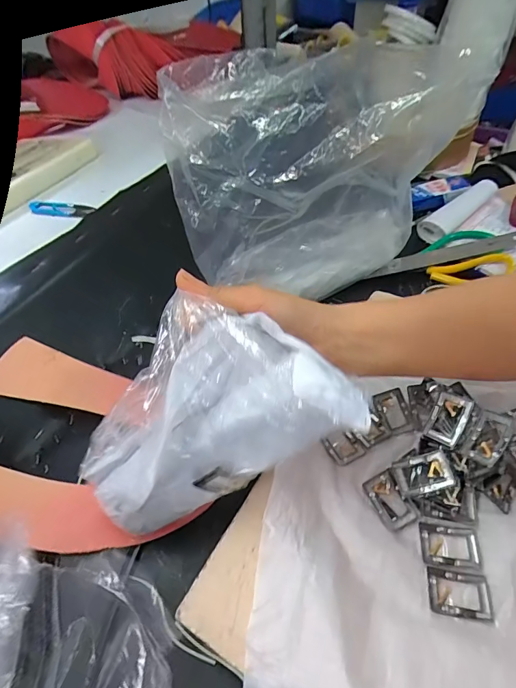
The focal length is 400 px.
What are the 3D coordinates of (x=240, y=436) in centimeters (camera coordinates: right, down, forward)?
(-1.2, 6.3, 27.2)

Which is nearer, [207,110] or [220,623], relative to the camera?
[220,623]

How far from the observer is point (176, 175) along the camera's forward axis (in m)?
0.381

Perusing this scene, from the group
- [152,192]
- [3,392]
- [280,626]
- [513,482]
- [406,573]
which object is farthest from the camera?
[152,192]

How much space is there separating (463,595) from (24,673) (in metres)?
0.308

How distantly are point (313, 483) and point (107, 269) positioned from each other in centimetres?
37.7

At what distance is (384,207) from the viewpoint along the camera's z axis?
18.17 inches

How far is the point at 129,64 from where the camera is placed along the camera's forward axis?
2.644 feet

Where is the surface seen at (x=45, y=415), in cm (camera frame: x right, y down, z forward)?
(-22.8, 7.7, 42.7)

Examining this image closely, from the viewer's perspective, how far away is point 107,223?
1.830ft

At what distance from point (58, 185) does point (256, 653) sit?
2.148 ft

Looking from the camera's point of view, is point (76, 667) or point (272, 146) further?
point (272, 146)

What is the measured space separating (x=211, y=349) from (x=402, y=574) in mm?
218

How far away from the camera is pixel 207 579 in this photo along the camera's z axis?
1.003 feet

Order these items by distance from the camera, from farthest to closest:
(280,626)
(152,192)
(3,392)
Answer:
(152,192) → (3,392) → (280,626)

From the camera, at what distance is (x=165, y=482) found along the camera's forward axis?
30.0 cm

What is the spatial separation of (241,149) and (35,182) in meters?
0.418

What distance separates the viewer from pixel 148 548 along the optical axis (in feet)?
1.132

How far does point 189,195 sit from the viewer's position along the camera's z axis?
15.31 inches

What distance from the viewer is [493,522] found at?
1.023 ft

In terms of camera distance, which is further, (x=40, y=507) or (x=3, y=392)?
(x=3, y=392)

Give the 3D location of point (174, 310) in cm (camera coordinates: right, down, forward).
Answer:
(-5.5, -2.2, 26.3)

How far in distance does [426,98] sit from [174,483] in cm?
33.2
